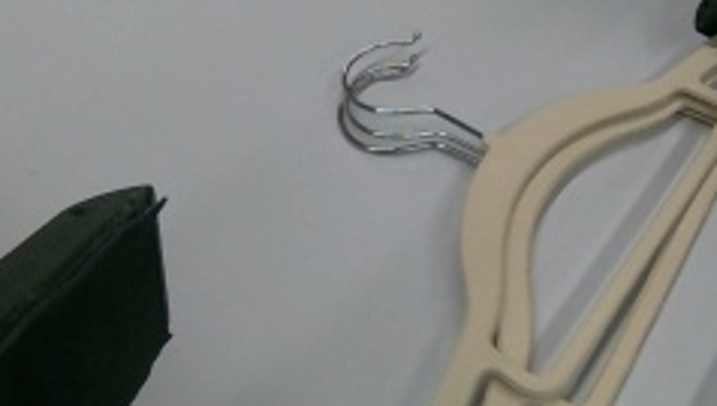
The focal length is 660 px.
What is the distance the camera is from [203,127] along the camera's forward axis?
0.290 m

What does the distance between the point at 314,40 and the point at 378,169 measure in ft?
0.284

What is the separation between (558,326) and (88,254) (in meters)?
0.184

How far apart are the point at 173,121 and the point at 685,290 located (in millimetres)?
219

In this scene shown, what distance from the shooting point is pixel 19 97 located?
30.9 cm

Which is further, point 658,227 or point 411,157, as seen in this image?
point 411,157

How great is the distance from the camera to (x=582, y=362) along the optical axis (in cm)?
21.7

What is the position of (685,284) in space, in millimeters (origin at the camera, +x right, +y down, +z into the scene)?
(117, 29, 231)

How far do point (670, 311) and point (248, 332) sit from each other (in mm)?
148

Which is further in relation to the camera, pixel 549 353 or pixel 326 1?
pixel 326 1

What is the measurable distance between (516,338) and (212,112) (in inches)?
6.47

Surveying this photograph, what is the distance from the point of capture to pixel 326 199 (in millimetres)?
263

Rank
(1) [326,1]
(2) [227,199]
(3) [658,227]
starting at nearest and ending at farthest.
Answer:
(3) [658,227] → (2) [227,199] → (1) [326,1]

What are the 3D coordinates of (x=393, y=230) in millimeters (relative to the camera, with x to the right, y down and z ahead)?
(14, 10, 253)

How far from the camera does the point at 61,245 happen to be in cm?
7.6

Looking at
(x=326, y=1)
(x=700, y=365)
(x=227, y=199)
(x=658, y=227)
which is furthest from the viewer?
(x=326, y=1)

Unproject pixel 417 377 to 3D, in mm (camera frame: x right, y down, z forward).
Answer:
(20, 58, 218)

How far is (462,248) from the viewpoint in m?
0.245

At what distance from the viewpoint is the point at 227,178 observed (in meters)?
0.272

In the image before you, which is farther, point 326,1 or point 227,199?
point 326,1

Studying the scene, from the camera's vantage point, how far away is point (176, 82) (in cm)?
30.7

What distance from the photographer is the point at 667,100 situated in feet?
0.906

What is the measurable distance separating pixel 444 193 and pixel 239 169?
86mm
